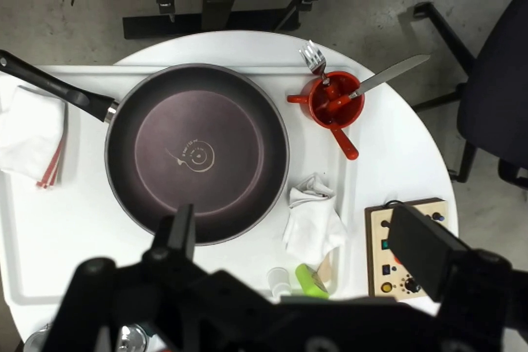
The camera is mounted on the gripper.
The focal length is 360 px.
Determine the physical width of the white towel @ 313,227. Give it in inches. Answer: Approximately 4.7 inches.
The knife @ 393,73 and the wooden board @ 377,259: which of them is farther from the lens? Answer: The more distant is the wooden board.
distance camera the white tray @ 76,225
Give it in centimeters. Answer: Roughly 67.6 centimeters from the viewpoint.
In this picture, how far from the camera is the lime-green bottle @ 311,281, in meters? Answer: 0.656 meters or so.
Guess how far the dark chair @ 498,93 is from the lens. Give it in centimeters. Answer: Maybe 93.1 centimeters.
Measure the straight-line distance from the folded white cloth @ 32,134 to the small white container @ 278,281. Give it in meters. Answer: Somewhere around 0.504 meters.
